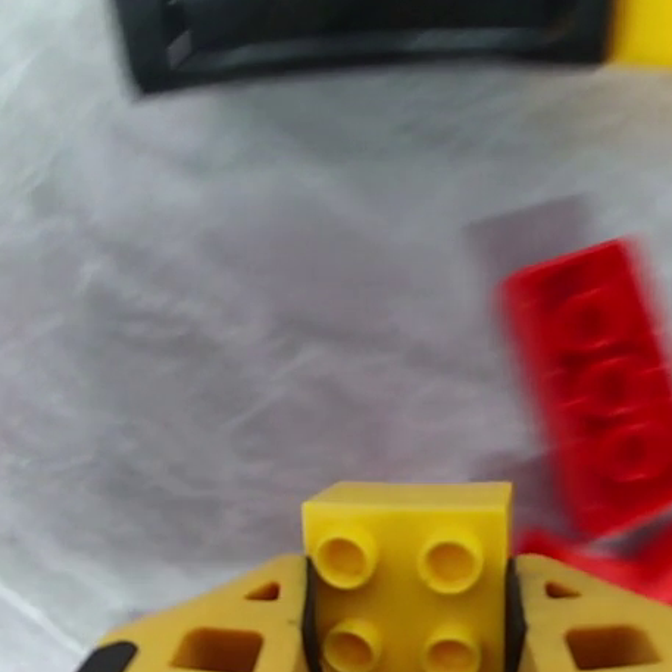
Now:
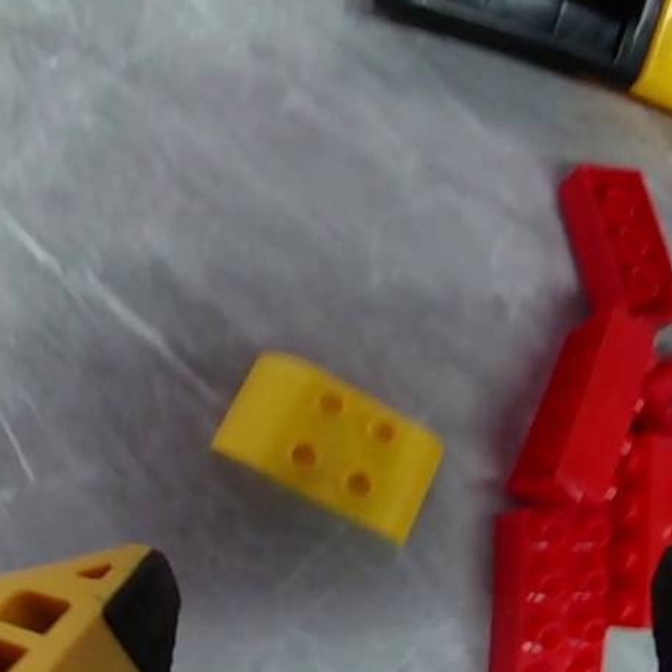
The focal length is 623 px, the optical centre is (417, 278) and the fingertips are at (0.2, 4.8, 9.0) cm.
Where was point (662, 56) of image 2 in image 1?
out of view
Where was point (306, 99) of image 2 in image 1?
[105, 260]
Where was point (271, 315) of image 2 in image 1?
[131, 582]
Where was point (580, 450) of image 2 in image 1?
out of view
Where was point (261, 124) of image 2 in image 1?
[60, 322]
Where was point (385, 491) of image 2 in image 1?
out of view
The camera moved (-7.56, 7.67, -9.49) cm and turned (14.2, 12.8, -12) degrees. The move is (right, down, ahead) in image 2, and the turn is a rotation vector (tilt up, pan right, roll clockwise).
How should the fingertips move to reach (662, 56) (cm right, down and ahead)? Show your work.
Same point in image 1: out of view, so can't triangulate
Depth by eye ≈ 24.6 cm
Right of the camera ≈ 10.9 cm
Down from the camera ≈ -9.8 cm
Offset = (right, down, depth) − fingertips = (10.9, -9.8, 24.6) − (0.2, 4.8, 9.0) = (10.7, -14.6, 15.6) cm
Between the fingers? no
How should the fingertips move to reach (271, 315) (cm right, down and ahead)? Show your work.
Same point in image 1: (131, 582)
Lens distortion: too large to triangulate
Depth by eye ≈ 18.8 cm
Right of the camera = (x − centre x) × depth ÷ focal length = (271 − 417) × 18.8 ÷ 623 = -4.4 cm
Down from the camera = (y − centre y) × depth ÷ focal length = (315 − 278) × 18.8 ÷ 623 = 1.1 cm
Offset = (right, down, depth) − fingertips = (-4.4, 1.1, 18.8) − (0.2, 4.8, 9.0) = (-4.6, -3.7, 9.8) cm
Between the fingers? no
